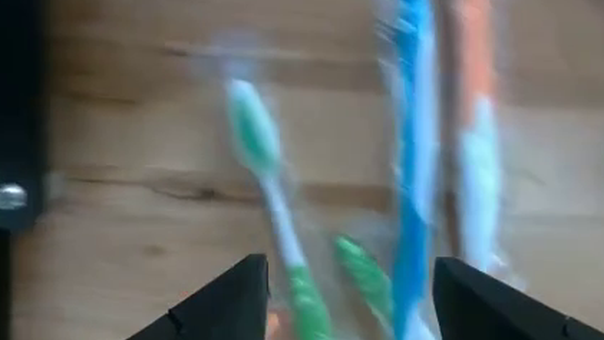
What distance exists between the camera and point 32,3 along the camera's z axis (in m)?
0.141

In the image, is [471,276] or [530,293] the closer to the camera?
[471,276]

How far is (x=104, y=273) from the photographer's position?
167 millimetres

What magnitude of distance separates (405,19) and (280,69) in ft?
0.144

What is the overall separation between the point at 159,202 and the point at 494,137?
117 mm

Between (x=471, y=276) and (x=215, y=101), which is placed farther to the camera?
(x=215, y=101)

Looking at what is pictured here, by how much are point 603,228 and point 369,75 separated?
0.099 meters

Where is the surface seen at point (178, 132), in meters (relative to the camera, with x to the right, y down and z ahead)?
(-0.043, -0.013, 0.162)

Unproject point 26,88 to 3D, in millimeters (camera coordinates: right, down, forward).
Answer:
(-83, -24, 141)

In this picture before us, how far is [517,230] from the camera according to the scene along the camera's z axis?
0.529 feet

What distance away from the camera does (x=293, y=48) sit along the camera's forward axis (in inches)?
6.22

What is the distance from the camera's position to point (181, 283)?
167mm

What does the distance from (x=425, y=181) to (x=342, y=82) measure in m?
0.043

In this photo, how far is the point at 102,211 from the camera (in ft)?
0.541

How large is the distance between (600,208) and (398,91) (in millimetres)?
83

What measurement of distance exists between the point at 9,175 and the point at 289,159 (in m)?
0.087

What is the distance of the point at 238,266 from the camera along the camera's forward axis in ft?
0.311

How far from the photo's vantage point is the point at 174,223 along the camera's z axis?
16.5 cm

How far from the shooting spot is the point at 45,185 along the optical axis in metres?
0.142

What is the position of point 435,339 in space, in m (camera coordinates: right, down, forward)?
(0.048, 0.060, 0.161)

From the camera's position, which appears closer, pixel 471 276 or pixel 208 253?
pixel 471 276
